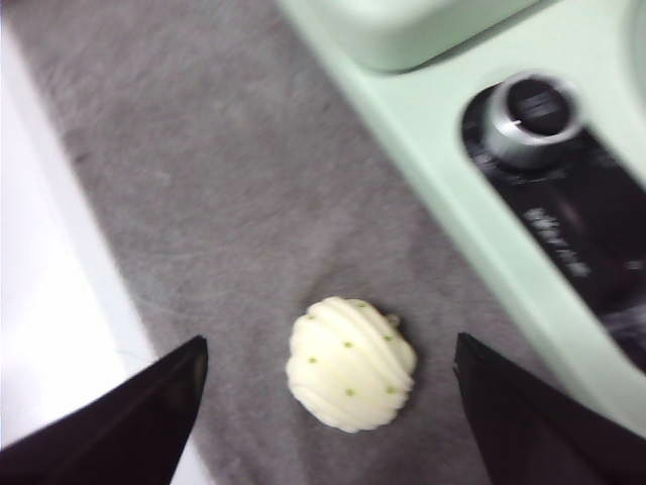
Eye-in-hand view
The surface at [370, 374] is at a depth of 184mm.
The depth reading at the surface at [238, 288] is 230mm.
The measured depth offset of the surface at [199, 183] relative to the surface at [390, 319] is 38mm.
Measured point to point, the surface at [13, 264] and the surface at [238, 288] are 123mm apart.
